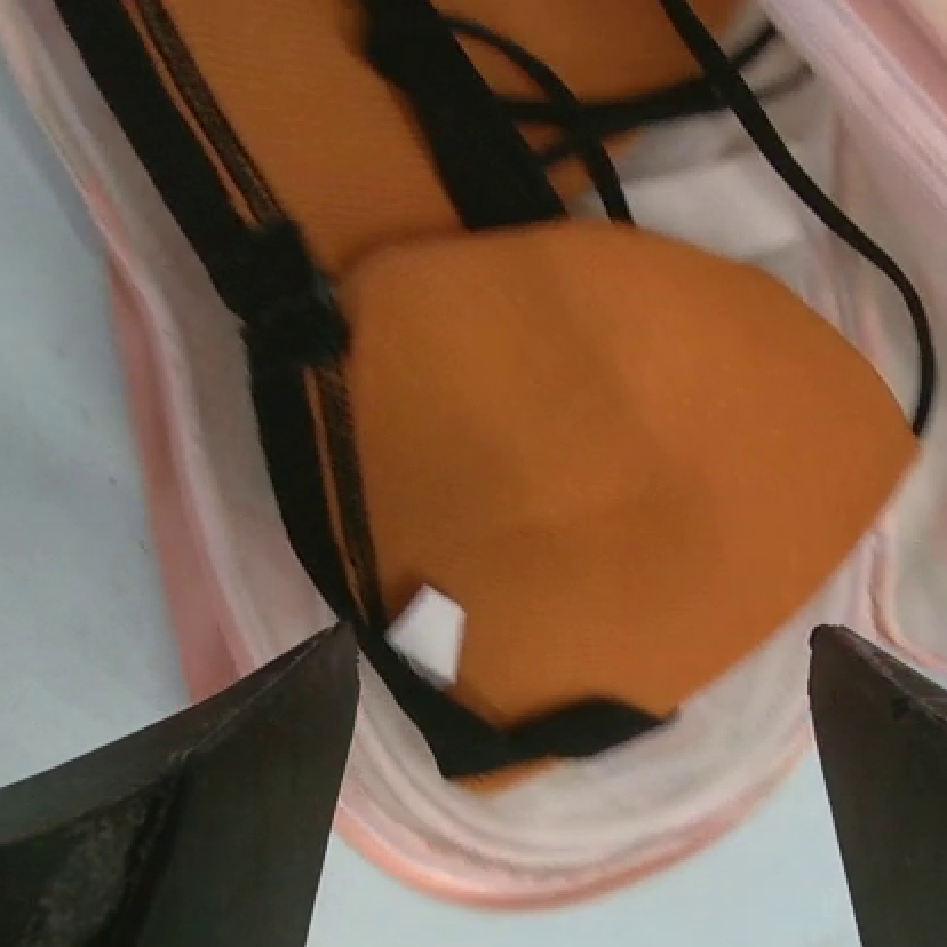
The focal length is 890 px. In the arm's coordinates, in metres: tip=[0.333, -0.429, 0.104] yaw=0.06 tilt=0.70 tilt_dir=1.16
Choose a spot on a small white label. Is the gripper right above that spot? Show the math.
Small white label: pixel (431, 637)
Spot straight below the gripper: (499, 551)
Gap right in the picture ~ -0.016 m
Gap up in the picture ~ -0.017 m
Picture right, in the arm's axes = (cos(yaw), sin(yaw)) = (cos(0.06), sin(0.06)) = (0.998, 0.060)
Picture up, in the arm's axes = (-sin(yaw), cos(yaw)) = (-0.060, 0.998)
Move = gap right * picture right + gap up * picture up = -0.016 * (0.998, 0.060) + (-0.017) * (-0.060, 0.998) = (-0.015, -0.018) m
New position = tip + move = (0.333, -0.429) + (-0.015, -0.018) = (0.318, -0.447) m
Length of the move = sqrt((-0.015)**2 + (-0.018)**2) = 0.023 m
Lined up (within 0.02 m)? 0.023 >= 0.02, so no
